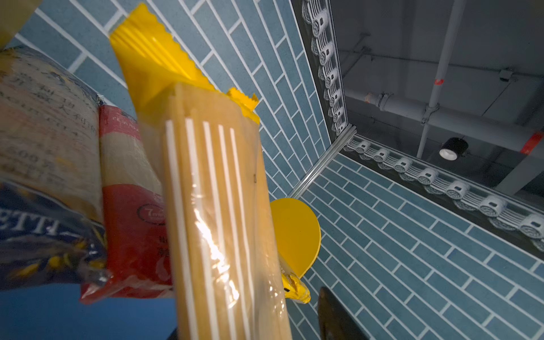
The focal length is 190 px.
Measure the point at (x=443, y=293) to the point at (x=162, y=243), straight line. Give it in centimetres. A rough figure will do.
about 70 centimetres
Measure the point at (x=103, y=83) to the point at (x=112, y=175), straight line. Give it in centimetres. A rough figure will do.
about 28 centimetres
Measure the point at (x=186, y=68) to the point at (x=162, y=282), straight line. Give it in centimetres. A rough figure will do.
about 10 centimetres
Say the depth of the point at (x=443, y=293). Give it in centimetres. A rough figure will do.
about 51 centimetres
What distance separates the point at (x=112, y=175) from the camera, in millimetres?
about 143 millimetres
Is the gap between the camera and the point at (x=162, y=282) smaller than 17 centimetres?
yes
